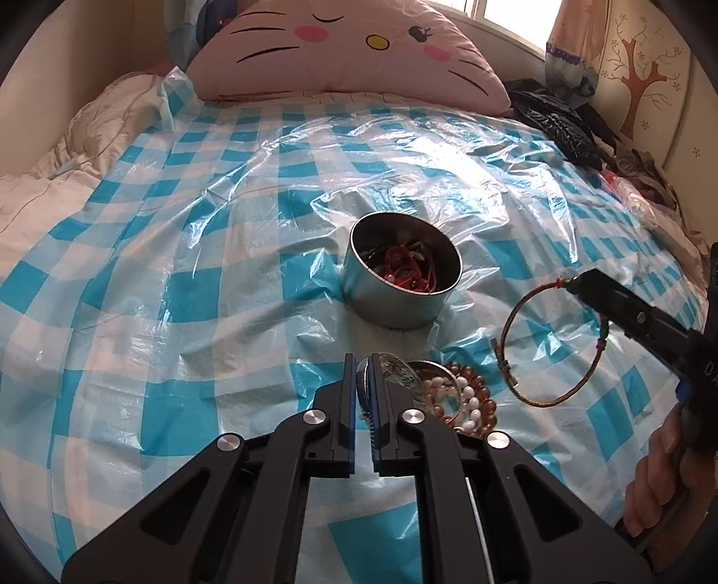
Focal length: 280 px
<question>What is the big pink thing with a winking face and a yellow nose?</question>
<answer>It is a large pink cushion with a cartoon cat face.</answer>
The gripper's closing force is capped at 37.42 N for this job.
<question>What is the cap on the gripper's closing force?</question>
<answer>37.42 N</answer>
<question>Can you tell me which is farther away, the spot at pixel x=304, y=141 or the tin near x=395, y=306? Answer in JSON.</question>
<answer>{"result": "spot at pixel x=304, y=141"}</answer>
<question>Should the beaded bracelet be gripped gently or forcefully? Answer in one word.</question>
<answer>Gently</answer>
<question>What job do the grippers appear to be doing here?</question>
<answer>Sorting or picking up bracelets</answer>
